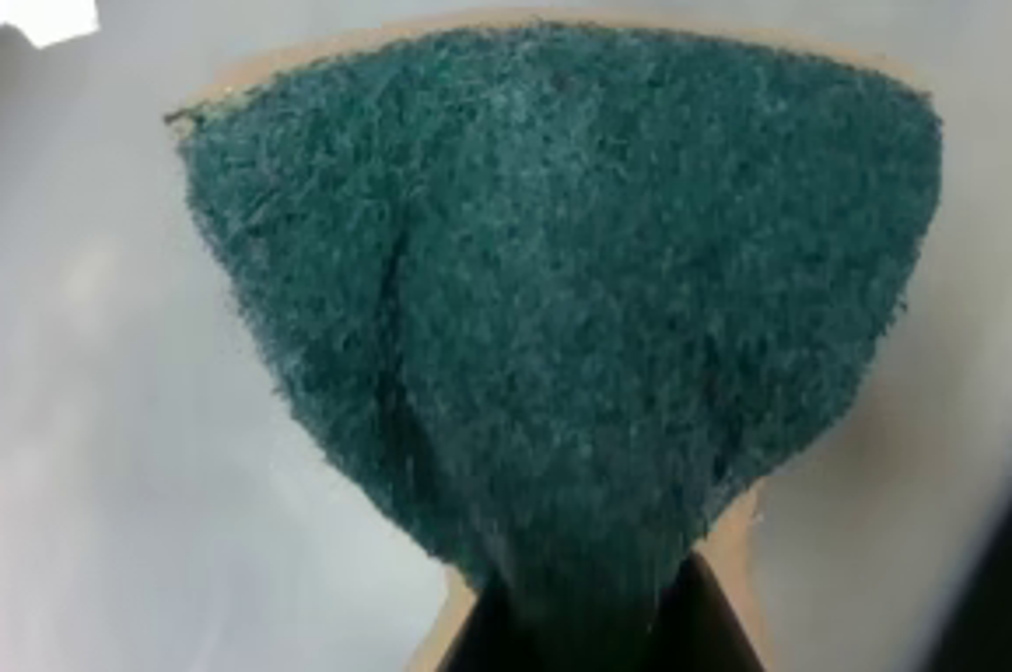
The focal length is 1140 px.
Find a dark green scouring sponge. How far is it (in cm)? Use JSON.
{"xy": [562, 225], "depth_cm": 8.2}
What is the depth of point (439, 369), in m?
0.08
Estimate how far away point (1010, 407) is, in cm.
17.9
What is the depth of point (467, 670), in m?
0.07
